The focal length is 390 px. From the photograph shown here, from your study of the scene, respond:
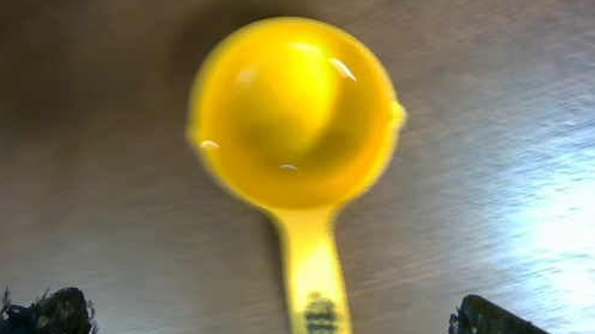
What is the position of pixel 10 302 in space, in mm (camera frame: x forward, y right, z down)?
(197, -155, 73)

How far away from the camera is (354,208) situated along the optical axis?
0.540 feet

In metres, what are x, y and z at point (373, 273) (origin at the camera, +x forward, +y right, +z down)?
(0.171, 0.033, 0.047)

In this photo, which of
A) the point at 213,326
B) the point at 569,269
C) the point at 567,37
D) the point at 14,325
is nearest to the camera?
the point at 14,325

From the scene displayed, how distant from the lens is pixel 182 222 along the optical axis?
175 mm

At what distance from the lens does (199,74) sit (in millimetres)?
157

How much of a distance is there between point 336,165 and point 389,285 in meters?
0.061

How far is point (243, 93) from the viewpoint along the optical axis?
0.151m

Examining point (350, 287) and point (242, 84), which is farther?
point (350, 287)

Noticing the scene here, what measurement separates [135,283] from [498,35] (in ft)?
0.624

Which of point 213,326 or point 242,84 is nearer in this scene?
point 242,84

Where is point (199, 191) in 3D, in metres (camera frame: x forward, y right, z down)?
(0.170, -0.044, 0.011)

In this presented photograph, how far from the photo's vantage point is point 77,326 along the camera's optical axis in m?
0.088

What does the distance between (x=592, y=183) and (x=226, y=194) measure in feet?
0.473

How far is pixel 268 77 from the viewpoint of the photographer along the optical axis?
0.150 metres

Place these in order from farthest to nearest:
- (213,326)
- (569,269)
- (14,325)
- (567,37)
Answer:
(213,326) > (569,269) > (567,37) > (14,325)

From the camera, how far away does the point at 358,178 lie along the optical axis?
151 millimetres

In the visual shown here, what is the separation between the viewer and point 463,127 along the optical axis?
0.500ft

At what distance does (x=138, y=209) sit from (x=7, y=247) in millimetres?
80

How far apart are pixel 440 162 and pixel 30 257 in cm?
20.2

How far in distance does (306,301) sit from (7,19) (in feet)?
0.595

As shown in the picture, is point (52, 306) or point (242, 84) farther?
point (242, 84)

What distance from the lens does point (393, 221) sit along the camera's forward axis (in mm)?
164
